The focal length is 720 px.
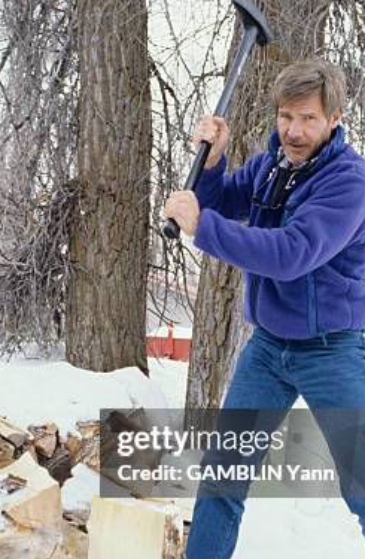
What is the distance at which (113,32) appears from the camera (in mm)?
3802

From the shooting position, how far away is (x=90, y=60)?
3.84m

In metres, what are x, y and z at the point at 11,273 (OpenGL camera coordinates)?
(-0.97, 0.03, -4.04)

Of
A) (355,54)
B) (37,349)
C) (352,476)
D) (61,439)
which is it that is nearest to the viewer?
(352,476)

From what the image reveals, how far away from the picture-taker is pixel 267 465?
3457mm

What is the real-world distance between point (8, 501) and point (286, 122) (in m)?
1.45

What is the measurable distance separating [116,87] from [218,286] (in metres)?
1.24

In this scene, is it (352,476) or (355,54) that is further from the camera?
(355,54)

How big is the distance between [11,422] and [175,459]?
36.3 inches

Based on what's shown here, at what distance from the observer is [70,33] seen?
4.00 meters

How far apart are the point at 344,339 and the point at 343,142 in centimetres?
57

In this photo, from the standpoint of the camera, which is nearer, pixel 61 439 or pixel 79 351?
pixel 61 439

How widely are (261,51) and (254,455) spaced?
201 cm

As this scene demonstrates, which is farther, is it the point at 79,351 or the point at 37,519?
the point at 79,351

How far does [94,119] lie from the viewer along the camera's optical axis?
12.7 feet

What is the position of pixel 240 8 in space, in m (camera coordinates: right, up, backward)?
(0.20, 0.91, -2.44)

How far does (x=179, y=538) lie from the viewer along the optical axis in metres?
1.56

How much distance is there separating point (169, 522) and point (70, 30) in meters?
3.18

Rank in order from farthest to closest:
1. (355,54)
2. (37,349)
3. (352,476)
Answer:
1. (37,349)
2. (355,54)
3. (352,476)

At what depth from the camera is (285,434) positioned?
3.66 m

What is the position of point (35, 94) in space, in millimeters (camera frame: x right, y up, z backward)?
(-838, 1048, -4096)

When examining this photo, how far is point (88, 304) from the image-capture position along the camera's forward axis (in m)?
3.86

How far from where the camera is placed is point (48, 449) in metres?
2.79
